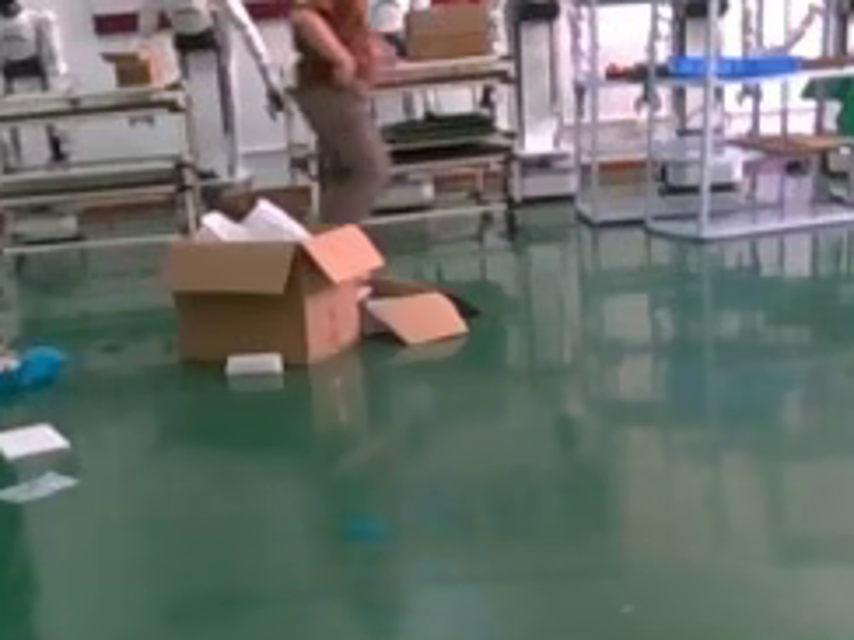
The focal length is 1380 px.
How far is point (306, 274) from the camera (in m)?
4.288
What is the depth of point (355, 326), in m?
4.652
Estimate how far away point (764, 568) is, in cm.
291.3
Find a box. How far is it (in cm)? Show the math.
Pixel: (250, 299)
Endpoints: (175, 307), (360, 294)
Size in the image = √((360 − 175)² + (307 − 294)²) = 185 px
True size ≈ 60.8 cm
Depth = focal length × true size ÷ size in the image = 1380 × 60.8 ÷ 185 = 453.5 cm
